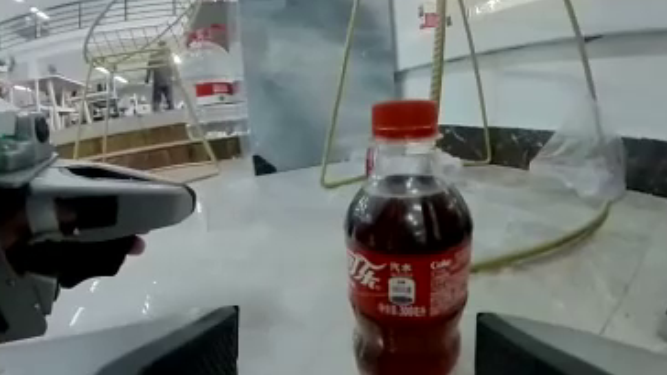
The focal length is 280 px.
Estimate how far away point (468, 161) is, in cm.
74.7
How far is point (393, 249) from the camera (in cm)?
10.6
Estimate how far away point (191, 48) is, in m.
1.136
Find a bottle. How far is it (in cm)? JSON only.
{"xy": [407, 222], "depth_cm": 10.7}
